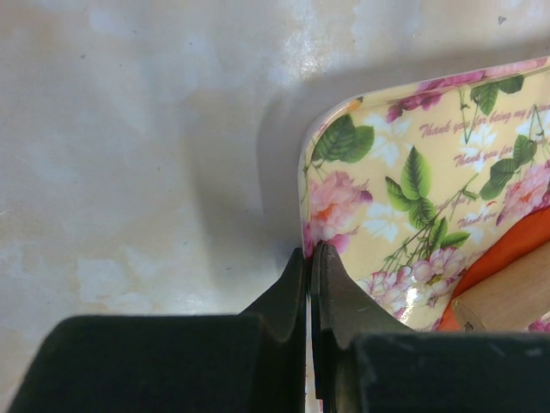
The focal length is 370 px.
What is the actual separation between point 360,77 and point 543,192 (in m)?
0.132

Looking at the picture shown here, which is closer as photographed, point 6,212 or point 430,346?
point 430,346

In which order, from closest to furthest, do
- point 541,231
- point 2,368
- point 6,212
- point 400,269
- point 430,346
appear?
1. point 430,346
2. point 6,212
3. point 2,368
4. point 400,269
5. point 541,231

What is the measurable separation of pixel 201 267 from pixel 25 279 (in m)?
0.052

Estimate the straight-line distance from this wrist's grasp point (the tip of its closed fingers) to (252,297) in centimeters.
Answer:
3.1

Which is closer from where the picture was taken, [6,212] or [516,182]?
[6,212]

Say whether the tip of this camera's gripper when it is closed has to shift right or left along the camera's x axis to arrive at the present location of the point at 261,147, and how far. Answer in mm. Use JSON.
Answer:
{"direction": "left", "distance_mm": 21}

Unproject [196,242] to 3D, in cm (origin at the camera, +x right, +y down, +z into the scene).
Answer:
(-2.7, 1.2, 13.2)

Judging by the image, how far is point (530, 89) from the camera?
146 millimetres

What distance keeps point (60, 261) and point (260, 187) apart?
0.065 meters

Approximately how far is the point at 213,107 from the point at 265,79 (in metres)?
0.018

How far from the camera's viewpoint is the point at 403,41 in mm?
123

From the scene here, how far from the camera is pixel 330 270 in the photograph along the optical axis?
11.4 centimetres

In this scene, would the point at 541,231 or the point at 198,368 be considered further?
the point at 541,231

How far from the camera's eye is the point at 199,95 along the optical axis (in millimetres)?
110

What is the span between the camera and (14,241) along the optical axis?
4.44 inches

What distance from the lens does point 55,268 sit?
120 millimetres

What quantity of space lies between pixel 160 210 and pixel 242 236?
30 millimetres

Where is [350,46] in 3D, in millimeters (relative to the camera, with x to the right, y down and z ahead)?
(24, -52, 118)

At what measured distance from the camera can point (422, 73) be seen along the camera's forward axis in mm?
131

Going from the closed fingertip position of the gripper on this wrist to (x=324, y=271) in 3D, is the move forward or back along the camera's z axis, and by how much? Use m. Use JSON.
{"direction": "back", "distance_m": 0.035}

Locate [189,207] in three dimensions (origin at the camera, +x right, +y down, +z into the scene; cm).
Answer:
(-2.8, 0.0, 12.5)

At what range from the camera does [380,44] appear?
4.75 inches

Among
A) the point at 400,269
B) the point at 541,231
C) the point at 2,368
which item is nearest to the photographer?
the point at 2,368

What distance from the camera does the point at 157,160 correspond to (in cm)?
11.5

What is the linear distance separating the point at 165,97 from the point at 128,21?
2.0 cm

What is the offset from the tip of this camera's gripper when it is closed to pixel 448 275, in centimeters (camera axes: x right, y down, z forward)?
(7.3, 1.7, 3.5)
